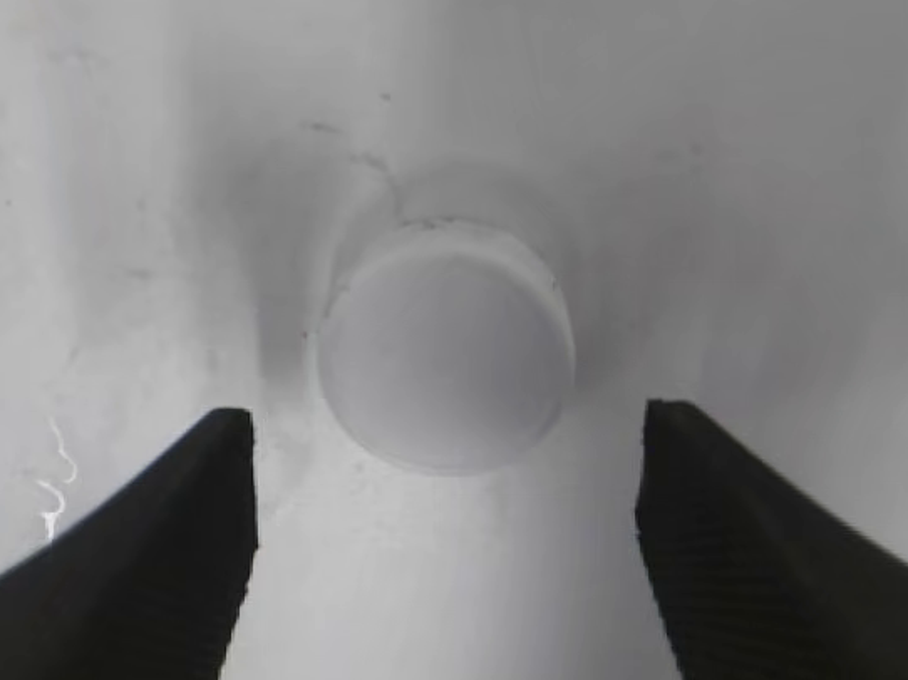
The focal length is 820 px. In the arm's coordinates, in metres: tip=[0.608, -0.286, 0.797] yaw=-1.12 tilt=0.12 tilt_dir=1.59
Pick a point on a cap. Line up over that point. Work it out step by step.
Cap: pixel (446, 355)
Spot straight below the gripper: (452, 452)
Error right in the image ≈ -0.001 m
Error up in the image ≈ 0.015 m
Image right, in the arm's axes = (cos(yaw), sin(yaw)) = (cos(-1.12), sin(-1.12)) = (0.436, -0.900)
Image up, in the arm's axes = (-sin(yaw), cos(yaw)) = (0.900, 0.436)
Move = error right × image right + error up × image up = -0.001 × (0.436, -0.900) + 0.015 × (0.900, 0.436) = (0.013, 0.007) m
Goal = tip + move = (0.608, -0.286) + (0.013, 0.007) = (0.621, -0.279) m
Distance to move = √(0.013² + 0.007²) = 0.015 m
Already lined up (within 0.02 m)? 0.015 < 0.02, so yes
